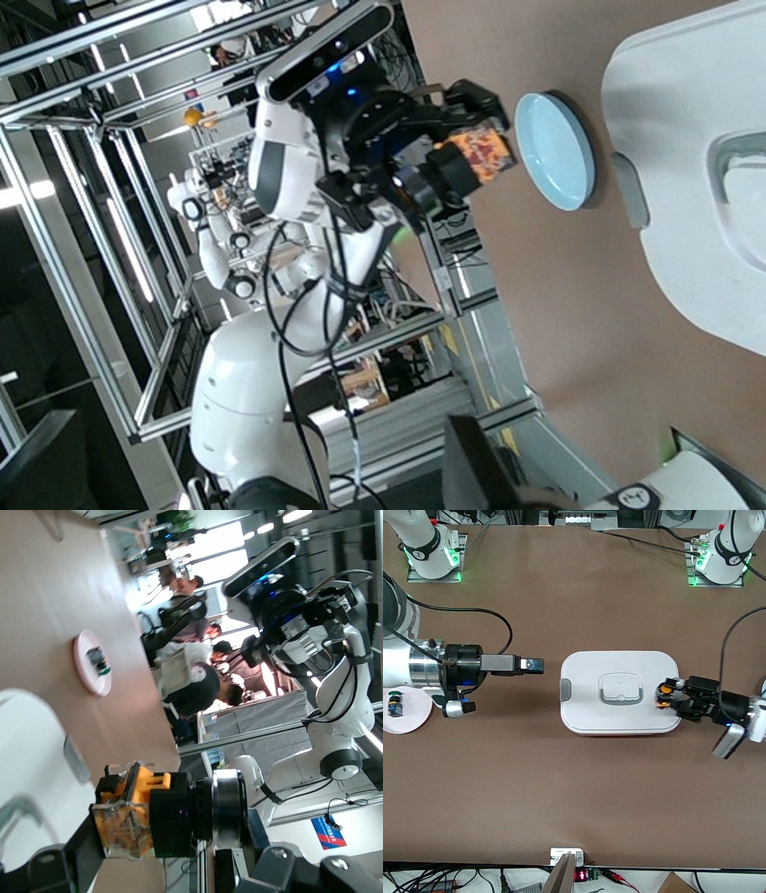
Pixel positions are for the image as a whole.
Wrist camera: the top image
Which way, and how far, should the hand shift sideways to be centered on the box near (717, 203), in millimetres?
283 right
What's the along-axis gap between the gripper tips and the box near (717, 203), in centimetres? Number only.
24.1
